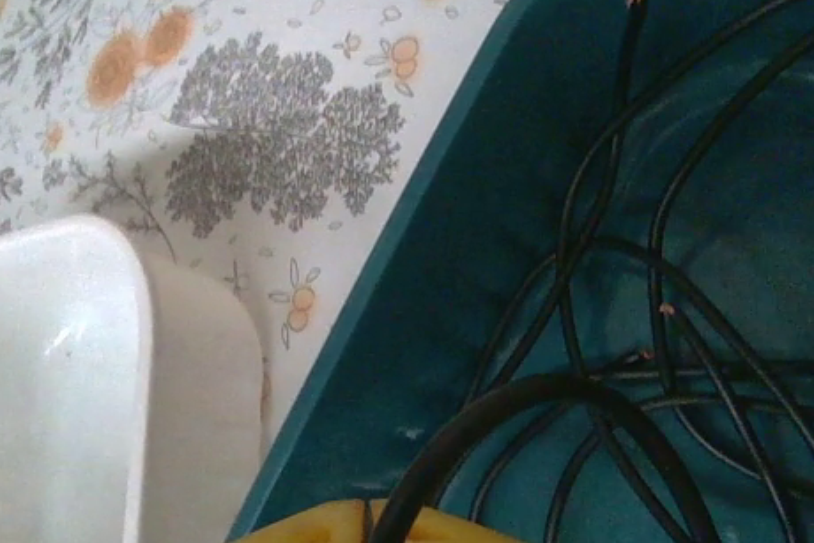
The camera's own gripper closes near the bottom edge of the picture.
**Question:** In the wrist view, how should the gripper be shifted to sit in line with the teal bin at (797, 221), in inches? Tell me briefly.
**Answer:** About 4.1 inches right and 0.5 inches up.

**Question:** How far does the hand need to go straight ahead to be even with the teal bin, in inches? Tell me briefly.
**Answer:** That'd be 3.3 inches.

